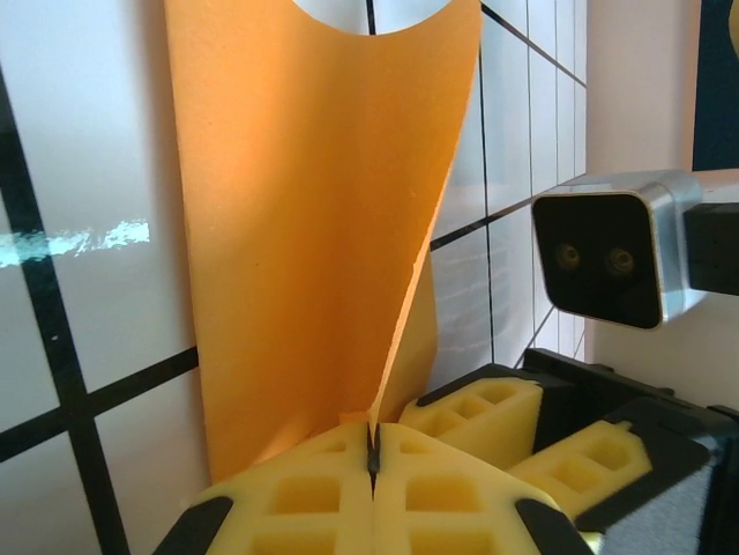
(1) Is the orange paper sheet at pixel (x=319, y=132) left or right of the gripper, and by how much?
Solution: 0.013 m left
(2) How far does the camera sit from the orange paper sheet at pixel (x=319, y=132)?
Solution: 0.109 m
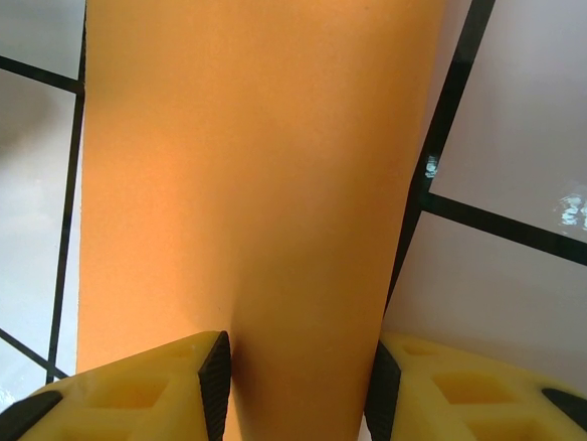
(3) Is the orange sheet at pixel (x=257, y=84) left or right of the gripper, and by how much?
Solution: 0.009 m left
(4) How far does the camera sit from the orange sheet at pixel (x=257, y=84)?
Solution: 0.086 m
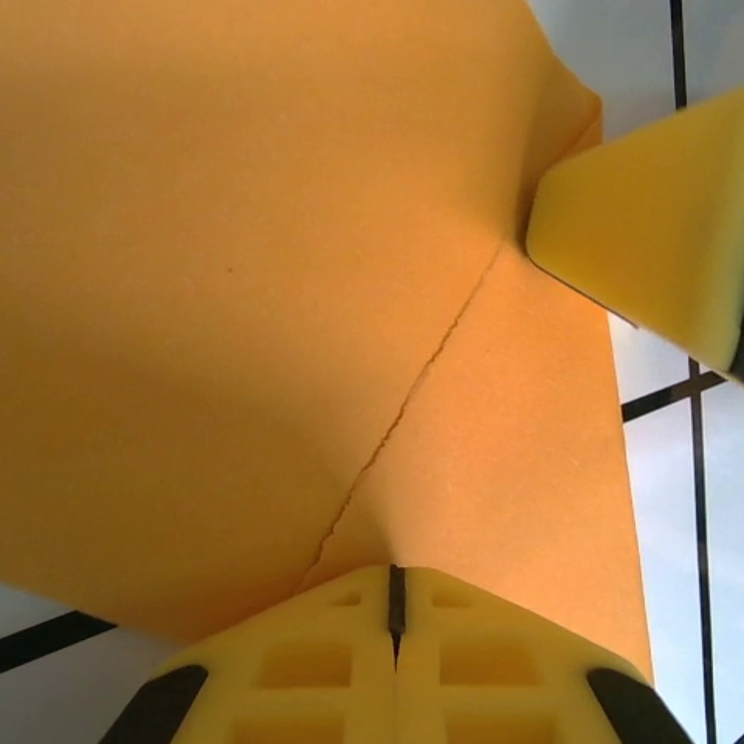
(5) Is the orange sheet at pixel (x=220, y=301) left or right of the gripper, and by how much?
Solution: 0.023 m left
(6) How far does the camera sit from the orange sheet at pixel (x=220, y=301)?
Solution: 0.077 m
